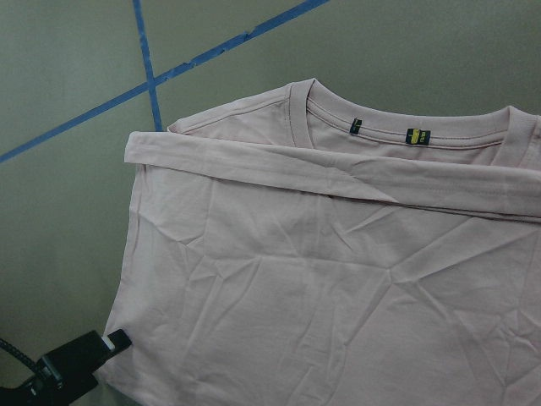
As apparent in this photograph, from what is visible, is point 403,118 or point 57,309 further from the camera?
point 57,309

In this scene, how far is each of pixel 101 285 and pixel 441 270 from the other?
14.54 inches

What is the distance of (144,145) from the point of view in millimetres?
427

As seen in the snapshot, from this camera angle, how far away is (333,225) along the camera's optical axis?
0.336 m

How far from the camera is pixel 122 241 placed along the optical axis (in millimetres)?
445

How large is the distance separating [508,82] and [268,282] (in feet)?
0.816

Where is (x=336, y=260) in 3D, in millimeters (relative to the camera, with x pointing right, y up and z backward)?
(56, -50, -332)

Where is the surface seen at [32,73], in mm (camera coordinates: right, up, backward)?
(-326, 175, -531)

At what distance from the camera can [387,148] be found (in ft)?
1.046

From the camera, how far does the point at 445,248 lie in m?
0.296

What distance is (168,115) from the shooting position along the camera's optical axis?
1.381 feet

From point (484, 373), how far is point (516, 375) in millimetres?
20

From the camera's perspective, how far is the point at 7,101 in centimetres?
55.6

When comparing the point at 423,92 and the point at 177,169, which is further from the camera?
the point at 177,169

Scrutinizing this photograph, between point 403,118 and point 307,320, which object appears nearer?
point 403,118

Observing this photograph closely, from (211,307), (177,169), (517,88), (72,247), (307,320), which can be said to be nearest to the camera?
(517,88)

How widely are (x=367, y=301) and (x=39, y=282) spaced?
0.427 meters

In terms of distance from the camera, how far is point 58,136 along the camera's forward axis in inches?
19.75

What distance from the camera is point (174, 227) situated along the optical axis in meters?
0.410

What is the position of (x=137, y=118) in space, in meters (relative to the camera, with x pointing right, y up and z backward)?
(-0.152, 0.094, -0.442)

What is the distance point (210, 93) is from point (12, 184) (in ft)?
1.125

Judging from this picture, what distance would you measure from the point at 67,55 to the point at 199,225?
0.988 ft

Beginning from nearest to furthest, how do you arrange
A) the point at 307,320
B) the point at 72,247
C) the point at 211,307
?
the point at 307,320 → the point at 211,307 → the point at 72,247
